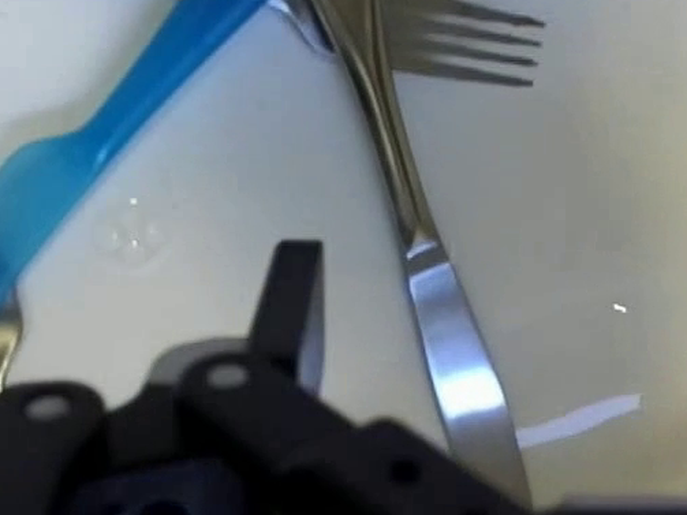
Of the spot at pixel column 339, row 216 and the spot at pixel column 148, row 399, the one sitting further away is the spot at pixel column 339, row 216.
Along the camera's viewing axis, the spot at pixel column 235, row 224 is 12.3 inches out.
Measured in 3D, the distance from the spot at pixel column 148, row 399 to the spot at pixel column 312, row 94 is 8.0 inches.
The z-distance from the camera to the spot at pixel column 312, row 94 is 12.3 inches.
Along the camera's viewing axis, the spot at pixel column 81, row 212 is 11.9 inches out.
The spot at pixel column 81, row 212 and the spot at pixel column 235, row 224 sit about 1.8 inches from each other.
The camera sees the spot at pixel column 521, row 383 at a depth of 13.5 inches.
